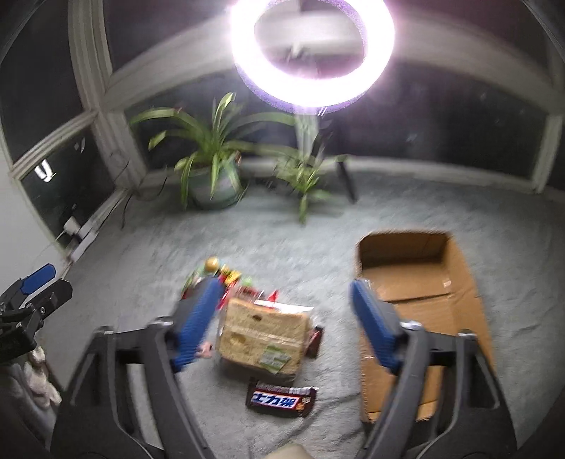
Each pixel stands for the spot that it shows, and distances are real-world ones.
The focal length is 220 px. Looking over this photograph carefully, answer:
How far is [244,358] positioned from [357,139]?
559 mm

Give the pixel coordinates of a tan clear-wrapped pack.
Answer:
[263, 332]

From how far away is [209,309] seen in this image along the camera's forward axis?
0.318 feet

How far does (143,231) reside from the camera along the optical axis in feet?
1.669

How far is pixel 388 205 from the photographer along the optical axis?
44.5cm

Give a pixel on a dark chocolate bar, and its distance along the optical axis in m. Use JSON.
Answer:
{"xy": [281, 401], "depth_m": 0.191}

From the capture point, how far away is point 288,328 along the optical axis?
0.235 metres

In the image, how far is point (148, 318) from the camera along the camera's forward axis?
12.28 inches

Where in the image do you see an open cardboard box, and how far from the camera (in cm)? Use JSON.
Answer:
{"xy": [417, 282], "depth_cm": 29.0}

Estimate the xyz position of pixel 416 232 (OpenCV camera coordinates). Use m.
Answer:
(0.207, 0.015, 0.295)

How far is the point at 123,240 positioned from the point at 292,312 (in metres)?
0.528

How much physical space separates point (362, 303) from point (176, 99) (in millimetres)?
719

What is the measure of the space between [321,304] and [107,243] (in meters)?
0.615

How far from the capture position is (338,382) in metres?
0.213

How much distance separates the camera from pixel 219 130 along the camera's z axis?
0.438 meters

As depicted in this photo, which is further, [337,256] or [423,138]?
[423,138]

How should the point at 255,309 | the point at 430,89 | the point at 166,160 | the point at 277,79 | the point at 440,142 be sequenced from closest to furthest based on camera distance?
the point at 255,309, the point at 277,79, the point at 430,89, the point at 440,142, the point at 166,160

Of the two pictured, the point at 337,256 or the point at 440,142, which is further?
the point at 440,142

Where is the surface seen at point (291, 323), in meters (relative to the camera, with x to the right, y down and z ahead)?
(0.009, 0.118, 0.237)

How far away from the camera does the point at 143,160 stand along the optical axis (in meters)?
0.736
